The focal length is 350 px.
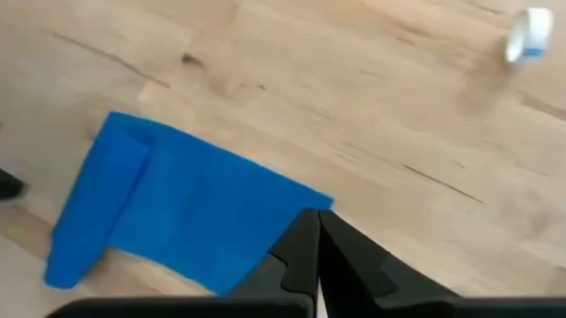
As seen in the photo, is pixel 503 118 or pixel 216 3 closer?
pixel 503 118

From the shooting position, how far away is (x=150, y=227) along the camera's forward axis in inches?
10.70

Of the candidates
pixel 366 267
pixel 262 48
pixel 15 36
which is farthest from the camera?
pixel 15 36

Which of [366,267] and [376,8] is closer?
[366,267]

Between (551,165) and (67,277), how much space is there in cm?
35.7

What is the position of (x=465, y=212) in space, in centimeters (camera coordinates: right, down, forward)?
(12.1, 3.5, 23.1)

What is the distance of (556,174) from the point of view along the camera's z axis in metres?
0.223

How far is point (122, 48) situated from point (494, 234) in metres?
0.313

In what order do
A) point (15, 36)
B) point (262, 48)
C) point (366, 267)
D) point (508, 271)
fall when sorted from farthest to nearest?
point (15, 36) → point (262, 48) → point (508, 271) → point (366, 267)

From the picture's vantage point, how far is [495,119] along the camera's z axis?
0.764 feet

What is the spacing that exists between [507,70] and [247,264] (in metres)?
0.224

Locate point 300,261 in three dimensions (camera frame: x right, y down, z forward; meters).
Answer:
(0.004, 0.021, 0.071)

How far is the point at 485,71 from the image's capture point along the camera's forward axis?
0.237 metres

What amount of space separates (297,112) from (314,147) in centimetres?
2.9

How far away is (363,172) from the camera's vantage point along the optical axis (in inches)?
9.68

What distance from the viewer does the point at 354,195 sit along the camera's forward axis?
246 mm

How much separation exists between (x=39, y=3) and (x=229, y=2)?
0.585ft

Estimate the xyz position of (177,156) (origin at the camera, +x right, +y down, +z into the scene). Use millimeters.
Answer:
(-81, -2, 272)

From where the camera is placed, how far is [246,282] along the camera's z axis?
0.206 feet

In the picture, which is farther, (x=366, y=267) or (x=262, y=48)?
(x=262, y=48)

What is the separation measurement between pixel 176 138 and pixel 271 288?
232 mm

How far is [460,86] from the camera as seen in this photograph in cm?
23.9

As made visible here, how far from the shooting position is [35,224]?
0.294 meters
